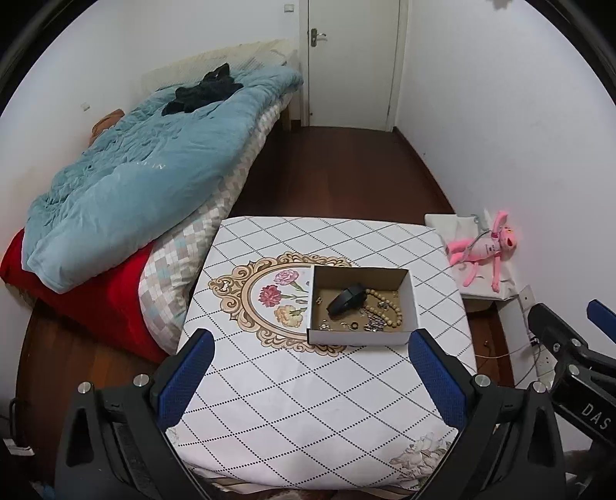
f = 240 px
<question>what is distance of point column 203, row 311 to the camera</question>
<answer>approx. 16.4 in</answer>
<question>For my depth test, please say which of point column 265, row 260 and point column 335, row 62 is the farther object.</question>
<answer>point column 335, row 62</answer>
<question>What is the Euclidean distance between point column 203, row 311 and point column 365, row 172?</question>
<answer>approx. 57.0 in</answer>
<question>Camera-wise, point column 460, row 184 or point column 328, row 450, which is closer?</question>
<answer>point column 328, row 450</answer>
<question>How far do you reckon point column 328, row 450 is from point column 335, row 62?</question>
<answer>approx. 94.3 in</answer>
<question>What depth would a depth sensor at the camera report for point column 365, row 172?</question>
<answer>approx. 60.3 in</answer>
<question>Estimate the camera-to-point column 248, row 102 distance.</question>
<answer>approx. 36.3 in</answer>
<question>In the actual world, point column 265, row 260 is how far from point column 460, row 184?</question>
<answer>approx. 46.2 in</answer>
